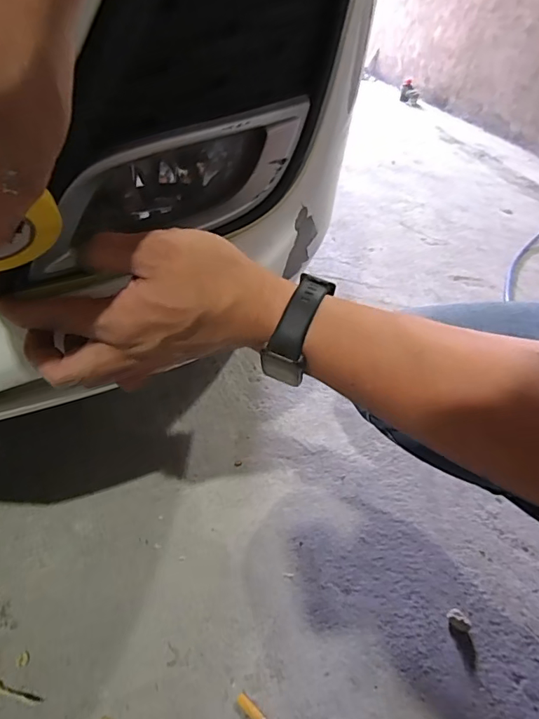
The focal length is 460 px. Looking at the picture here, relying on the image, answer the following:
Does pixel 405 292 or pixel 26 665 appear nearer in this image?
pixel 26 665

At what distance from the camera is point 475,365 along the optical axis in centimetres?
23.1

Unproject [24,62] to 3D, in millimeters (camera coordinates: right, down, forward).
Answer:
(-81, -97, 146)

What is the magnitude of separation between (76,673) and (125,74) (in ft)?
1.529

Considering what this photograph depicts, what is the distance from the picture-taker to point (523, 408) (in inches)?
8.62

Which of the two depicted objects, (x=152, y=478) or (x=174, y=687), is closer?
(x=174, y=687)

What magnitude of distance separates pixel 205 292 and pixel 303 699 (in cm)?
38.2

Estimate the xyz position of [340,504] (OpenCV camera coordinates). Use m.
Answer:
(0.084, 0.182, 0.589)

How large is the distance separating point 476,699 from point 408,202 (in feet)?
4.852

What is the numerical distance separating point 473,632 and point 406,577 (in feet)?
0.249

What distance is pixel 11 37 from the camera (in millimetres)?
141

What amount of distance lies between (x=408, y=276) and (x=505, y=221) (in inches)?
25.88

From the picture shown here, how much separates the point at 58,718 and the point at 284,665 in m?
0.201

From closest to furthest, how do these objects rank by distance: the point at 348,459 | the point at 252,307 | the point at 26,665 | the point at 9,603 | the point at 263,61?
the point at 252,307 < the point at 263,61 < the point at 26,665 < the point at 9,603 < the point at 348,459

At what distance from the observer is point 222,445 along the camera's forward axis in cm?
63.0

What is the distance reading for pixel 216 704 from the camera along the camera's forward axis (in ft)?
1.288

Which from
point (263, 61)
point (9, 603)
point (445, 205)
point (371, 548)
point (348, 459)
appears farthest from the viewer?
point (445, 205)

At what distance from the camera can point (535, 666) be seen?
472 mm

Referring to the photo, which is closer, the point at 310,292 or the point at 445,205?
the point at 310,292

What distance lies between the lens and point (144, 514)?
525 mm

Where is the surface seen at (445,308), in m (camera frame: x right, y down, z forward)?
(0.172, -0.050, 0.490)

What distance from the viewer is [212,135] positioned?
0.985 ft

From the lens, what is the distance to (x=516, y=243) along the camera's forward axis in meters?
1.459
